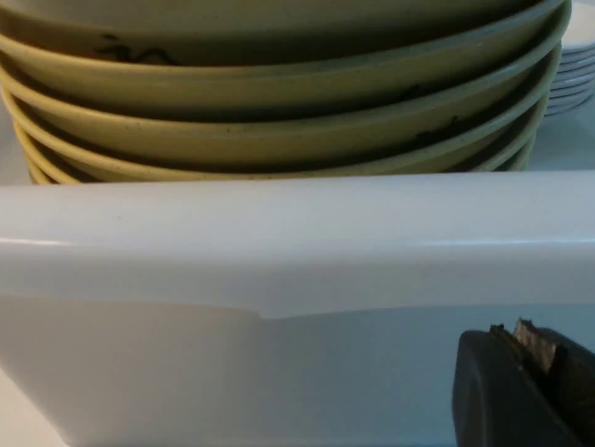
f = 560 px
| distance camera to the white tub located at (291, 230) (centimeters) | 10.5 |
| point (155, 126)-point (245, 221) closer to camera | point (245, 221) |
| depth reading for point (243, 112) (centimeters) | 14.4 |
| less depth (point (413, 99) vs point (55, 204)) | point (55, 204) |
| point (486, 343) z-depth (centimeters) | 10.7 |
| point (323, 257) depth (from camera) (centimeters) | 10.3 |
